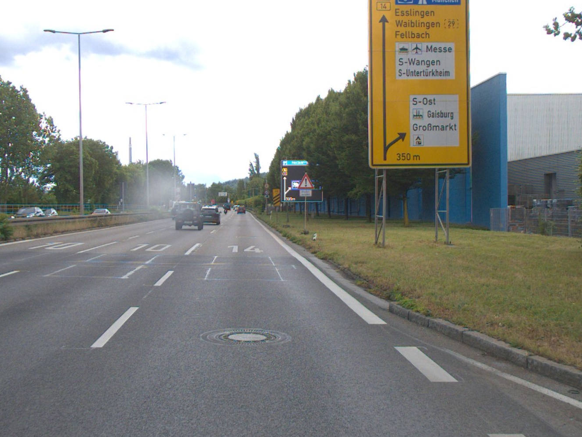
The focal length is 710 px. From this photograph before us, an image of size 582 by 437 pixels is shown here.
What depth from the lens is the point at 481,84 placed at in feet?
149

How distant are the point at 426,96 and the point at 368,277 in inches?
375

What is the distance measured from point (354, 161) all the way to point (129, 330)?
35.5m

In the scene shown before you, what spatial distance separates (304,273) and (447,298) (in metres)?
6.63

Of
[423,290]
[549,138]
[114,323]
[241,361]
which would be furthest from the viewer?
[549,138]

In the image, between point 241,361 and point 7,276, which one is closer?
point 241,361

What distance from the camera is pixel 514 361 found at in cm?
719

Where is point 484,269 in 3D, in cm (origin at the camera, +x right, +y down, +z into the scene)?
(382, 96, 1424)

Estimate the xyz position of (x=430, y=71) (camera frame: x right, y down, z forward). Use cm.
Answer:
(441, -446, 2266)

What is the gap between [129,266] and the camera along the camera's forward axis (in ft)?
56.6

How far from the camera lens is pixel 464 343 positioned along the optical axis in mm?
8139

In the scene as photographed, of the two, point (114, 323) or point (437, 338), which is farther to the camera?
point (114, 323)

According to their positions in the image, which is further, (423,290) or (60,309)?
(423,290)

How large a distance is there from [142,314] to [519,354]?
5127 millimetres

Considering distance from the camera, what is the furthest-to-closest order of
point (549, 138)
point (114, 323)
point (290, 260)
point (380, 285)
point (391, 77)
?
point (549, 138) > point (391, 77) > point (290, 260) > point (380, 285) > point (114, 323)

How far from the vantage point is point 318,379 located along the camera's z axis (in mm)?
6335

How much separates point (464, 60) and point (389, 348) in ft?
54.7

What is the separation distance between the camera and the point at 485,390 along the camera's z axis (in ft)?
20.1

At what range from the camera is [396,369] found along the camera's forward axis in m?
6.75

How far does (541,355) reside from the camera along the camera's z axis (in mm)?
6919

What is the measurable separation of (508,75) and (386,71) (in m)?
22.2

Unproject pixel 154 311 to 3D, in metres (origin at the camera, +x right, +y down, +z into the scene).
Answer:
(-1.95, 1.27, 10.09)

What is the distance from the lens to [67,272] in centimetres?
1541
